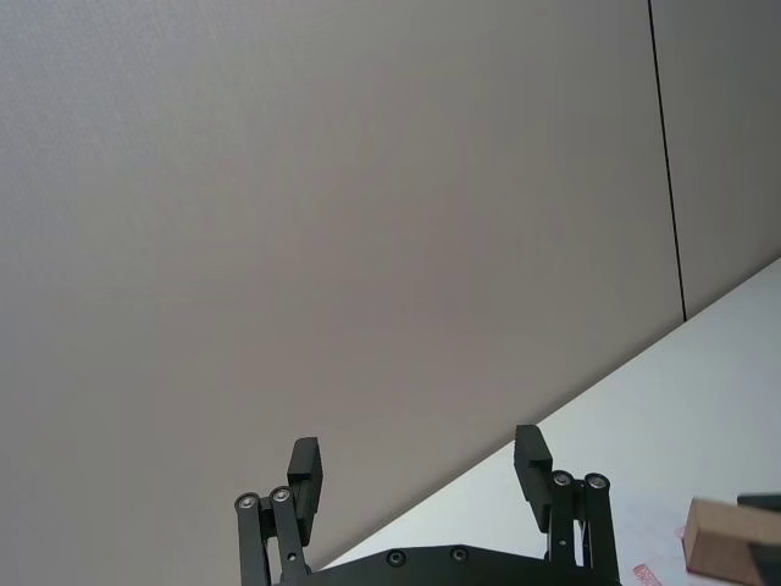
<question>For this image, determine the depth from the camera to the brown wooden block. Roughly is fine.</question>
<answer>0.19 meters</answer>
